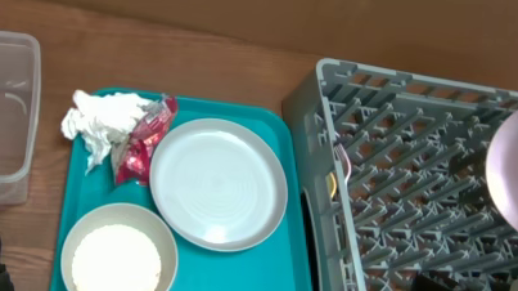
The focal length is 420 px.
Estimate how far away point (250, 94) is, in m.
0.661
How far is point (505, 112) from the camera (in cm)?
70.9
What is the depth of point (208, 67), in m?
0.665
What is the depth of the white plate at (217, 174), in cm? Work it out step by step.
True size ≈ 18.5 cm
Edge pixels: (151, 184), (285, 184)
Apparent size = 285 − 151 = 134 px
Distance = focal length × true size / apparent size = 420 × 18.5 / 134 = 58.0 cm
